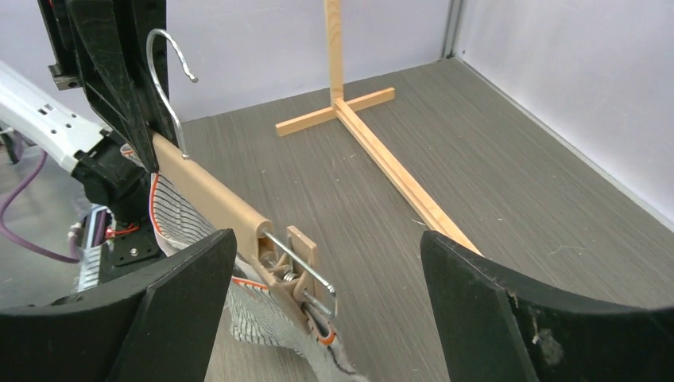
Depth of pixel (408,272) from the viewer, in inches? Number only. 19
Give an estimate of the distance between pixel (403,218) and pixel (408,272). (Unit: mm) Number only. 95
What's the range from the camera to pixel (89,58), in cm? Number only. 24
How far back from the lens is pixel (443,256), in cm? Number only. 12
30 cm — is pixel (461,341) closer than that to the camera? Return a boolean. true
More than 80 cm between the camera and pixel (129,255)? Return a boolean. false
